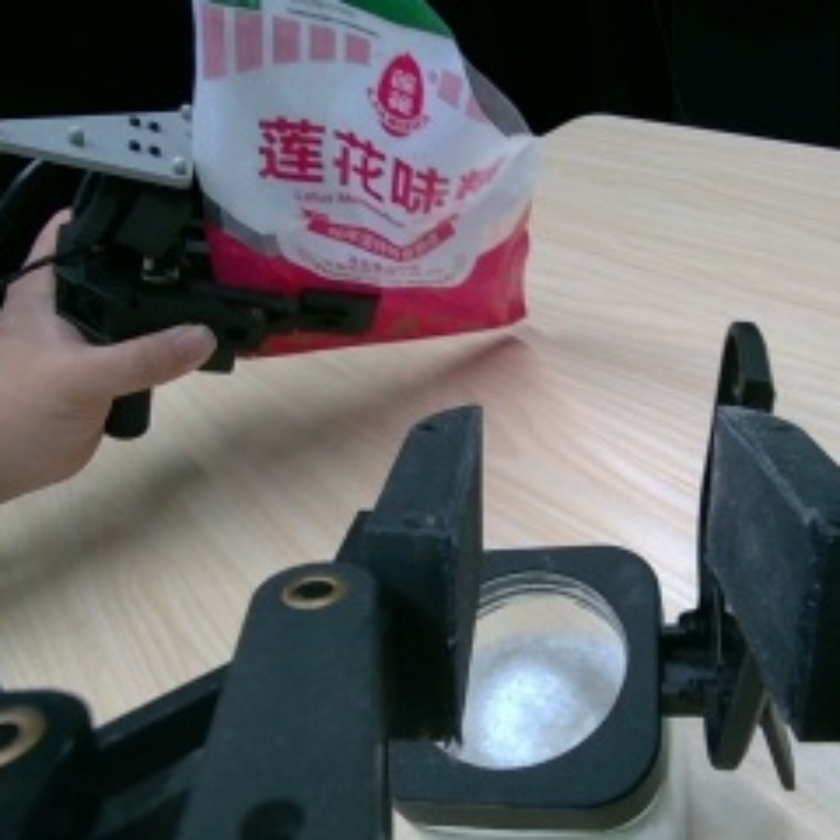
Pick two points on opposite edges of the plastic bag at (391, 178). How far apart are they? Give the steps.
True span ≈ 14.6 cm
Endpoints: (197, 178), (533, 178)
Apparent span = 533 - 197 = 336 px
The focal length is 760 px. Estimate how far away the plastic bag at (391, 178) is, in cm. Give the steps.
Distance = focal length × true span / apparent span = 760 × 14.6 / 336 = 33.0 cm
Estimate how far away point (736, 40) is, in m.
1.421
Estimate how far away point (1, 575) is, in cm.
38.9
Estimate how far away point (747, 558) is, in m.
0.090
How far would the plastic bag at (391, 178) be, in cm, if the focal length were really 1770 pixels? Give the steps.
Distance = focal length × true span / apparent span = 1770 × 14.6 / 336 = 76.9 cm
